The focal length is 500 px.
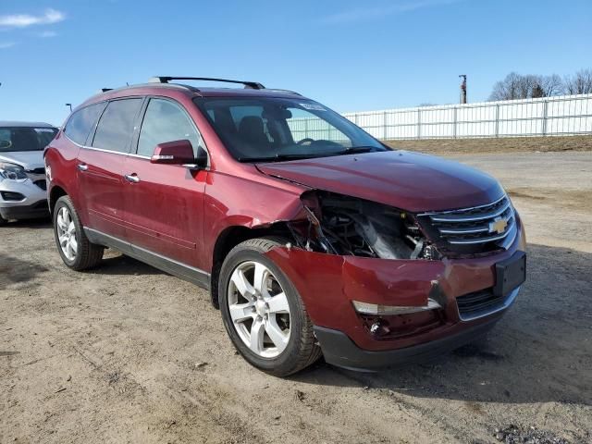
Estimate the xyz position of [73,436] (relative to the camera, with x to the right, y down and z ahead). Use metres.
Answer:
(-1.14, 1.10, 2.57)

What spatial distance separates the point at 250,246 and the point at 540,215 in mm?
6676

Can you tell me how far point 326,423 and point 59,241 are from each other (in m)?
4.31

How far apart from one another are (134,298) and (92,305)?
368 millimetres

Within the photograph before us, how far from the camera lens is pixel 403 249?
279cm

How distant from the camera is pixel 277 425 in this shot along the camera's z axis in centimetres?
263

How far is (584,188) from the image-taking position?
36.8 feet

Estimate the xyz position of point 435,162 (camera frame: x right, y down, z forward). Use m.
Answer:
(1.01, -0.43, 3.66)

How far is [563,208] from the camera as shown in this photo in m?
8.75

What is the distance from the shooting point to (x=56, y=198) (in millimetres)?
5965

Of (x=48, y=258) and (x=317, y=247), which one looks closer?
(x=317, y=247)

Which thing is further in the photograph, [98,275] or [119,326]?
[98,275]

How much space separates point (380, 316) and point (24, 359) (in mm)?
2460

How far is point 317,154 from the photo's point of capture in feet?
12.3

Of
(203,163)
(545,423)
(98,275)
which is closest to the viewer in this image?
(545,423)

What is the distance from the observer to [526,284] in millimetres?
4660

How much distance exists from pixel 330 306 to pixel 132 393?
1.31 meters

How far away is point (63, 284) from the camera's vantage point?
16.7 feet

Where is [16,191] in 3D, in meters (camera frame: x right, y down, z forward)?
(-4.47, -0.48, 8.04)

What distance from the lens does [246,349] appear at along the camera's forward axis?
10.6 feet

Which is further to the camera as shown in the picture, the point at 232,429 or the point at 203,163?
the point at 203,163

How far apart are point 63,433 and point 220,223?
148 cm

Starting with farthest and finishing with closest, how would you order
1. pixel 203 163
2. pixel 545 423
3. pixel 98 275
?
pixel 98 275
pixel 203 163
pixel 545 423
